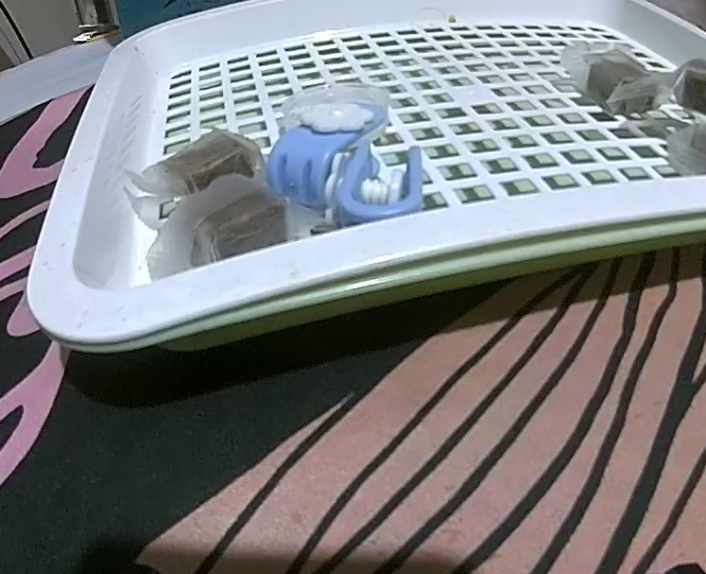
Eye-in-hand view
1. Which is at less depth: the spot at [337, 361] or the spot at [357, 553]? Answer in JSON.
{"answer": "spot at [357, 553]"}
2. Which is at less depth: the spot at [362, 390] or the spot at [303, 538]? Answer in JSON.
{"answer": "spot at [303, 538]"}
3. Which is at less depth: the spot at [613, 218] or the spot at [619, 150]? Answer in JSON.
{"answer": "spot at [613, 218]"}
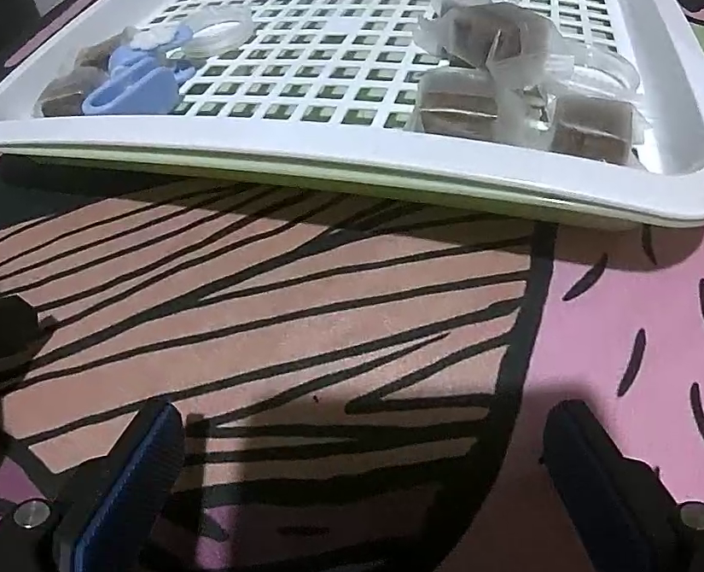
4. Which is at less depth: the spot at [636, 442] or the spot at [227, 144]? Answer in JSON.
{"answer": "spot at [636, 442]"}
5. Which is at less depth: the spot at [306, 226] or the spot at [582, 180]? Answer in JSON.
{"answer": "spot at [582, 180]"}
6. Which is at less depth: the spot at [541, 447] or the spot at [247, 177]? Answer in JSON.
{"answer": "spot at [541, 447]"}
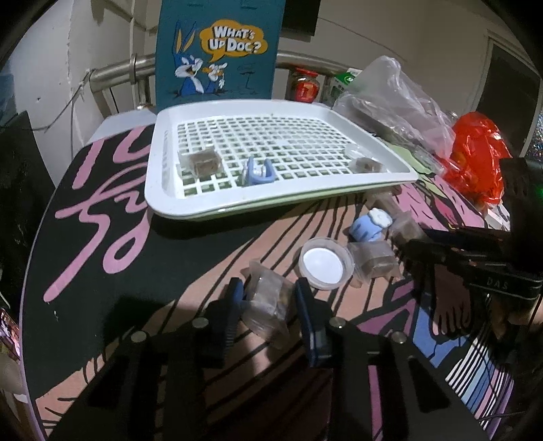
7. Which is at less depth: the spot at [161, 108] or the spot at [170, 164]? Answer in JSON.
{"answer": "spot at [170, 164]"}
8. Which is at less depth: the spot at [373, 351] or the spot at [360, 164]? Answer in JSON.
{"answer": "spot at [373, 351]"}
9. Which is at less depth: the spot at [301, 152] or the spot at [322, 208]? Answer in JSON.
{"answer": "spot at [322, 208]"}
